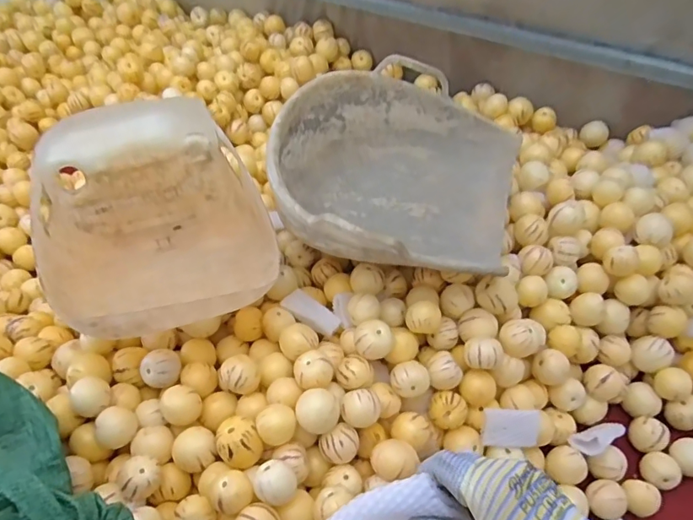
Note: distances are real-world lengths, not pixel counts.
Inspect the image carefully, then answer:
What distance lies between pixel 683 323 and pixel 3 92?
1.78 metres

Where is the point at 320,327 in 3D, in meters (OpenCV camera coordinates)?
(-0.043, 0.114, 0.810)

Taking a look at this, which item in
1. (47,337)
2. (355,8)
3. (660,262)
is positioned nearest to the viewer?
(47,337)

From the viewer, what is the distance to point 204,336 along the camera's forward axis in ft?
2.62

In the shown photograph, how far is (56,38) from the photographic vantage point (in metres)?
1.62

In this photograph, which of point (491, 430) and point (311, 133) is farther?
point (311, 133)

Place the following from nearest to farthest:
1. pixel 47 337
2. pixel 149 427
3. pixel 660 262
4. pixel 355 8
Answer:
pixel 149 427 → pixel 47 337 → pixel 660 262 → pixel 355 8

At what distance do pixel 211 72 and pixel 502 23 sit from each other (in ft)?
2.50

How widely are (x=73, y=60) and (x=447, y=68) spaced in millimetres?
1126

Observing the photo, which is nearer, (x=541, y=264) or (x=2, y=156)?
(x=541, y=264)

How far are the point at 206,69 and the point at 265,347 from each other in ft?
2.99

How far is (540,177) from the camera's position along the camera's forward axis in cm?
102.0

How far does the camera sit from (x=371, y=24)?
143.2cm

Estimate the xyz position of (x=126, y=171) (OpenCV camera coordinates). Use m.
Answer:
(-0.405, -0.158, 0.926)

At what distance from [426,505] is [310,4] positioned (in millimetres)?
1511

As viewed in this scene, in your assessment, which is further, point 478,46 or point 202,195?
point 478,46

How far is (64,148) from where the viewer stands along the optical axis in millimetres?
849

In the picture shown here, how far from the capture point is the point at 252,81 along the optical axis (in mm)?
1420

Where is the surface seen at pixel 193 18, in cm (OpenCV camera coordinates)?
(-49.9, -77.7, 169.0)

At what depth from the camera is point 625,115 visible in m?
1.30

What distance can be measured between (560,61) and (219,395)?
1.11m

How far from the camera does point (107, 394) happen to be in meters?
0.71

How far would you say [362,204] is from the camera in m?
0.94
